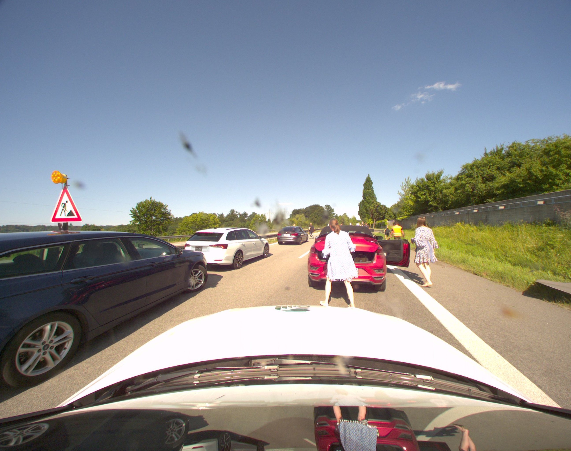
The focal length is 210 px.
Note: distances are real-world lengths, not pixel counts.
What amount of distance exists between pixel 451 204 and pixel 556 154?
11785mm

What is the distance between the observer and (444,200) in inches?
906

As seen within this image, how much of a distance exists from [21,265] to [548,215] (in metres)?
16.5

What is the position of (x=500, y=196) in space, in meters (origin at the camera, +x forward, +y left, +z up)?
(13.86, -13.69, 1.79)

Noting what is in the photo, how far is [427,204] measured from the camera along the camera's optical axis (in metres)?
26.3

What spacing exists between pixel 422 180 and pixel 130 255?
1128 inches

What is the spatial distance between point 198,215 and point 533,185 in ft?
149

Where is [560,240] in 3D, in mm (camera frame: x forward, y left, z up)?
(7684, -9759, -575)

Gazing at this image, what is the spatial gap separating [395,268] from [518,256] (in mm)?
4979

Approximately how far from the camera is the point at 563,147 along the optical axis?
10.5 m

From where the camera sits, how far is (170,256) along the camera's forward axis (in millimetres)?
4143

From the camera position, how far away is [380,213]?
50028mm

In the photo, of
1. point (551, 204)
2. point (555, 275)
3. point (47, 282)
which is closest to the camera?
point (47, 282)

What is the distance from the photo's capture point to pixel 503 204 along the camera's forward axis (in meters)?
12.1

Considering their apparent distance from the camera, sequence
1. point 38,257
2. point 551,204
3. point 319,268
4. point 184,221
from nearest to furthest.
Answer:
point 38,257, point 319,268, point 551,204, point 184,221

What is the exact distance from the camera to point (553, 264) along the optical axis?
678 cm

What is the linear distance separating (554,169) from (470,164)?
5.93 m

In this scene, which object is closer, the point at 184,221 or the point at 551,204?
the point at 551,204

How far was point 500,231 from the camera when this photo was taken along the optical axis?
1129 centimetres

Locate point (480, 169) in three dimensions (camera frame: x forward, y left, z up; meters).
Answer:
(15.79, -14.12, 3.96)

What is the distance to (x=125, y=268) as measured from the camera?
3.10 metres

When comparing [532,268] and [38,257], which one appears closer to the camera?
[38,257]

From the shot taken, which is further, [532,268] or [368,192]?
[368,192]
